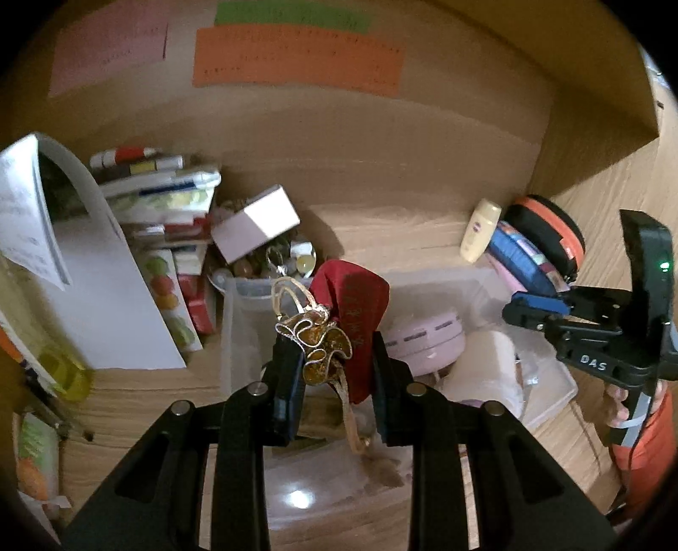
Is it the case that the spot at pixel (434, 401) is closer to the camera than the spot at pixel (459, 75)?
[A] No [B] Yes
[B]
distance camera the spot at pixel (423, 121)
[A] 12.8 cm [B] 25.3 cm [C] 6.5 cm [D] 3.3 cm
[B]
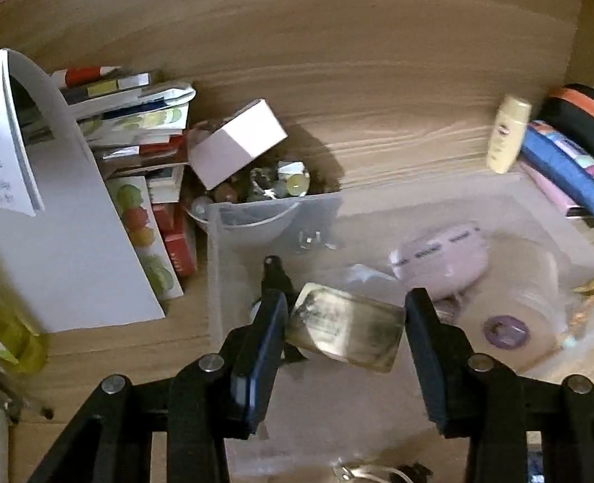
Is it the case that the spot at pixel (158, 348) is closer to the camera than the spot at pixel (354, 480)?
[A] No [B] Yes
[A]
distance camera the spot at pixel (174, 47)
[A] 23.2 cm [B] 48.2 cm
[A]
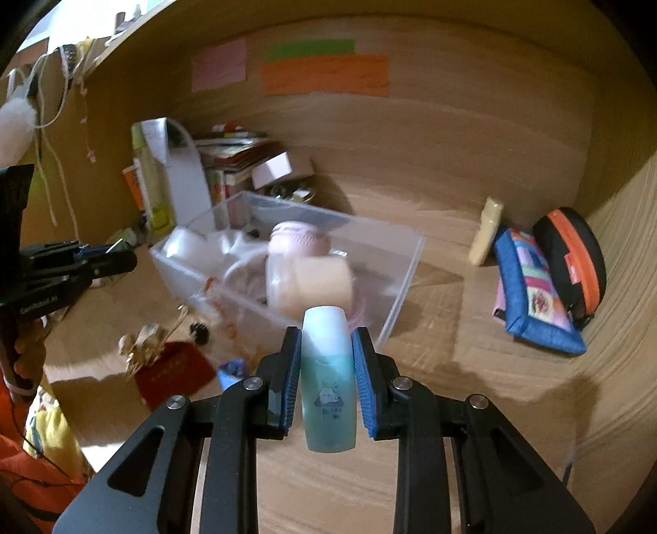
Is it the case that the spot at pixel (352, 143) is closer to the camera than the spot at pixel (394, 382)?
[A] Yes [B] No
[B]
distance camera the spot at pixel (125, 159)
[A] 99.2 cm [B] 58.6 cm [C] 34.6 cm
[C]
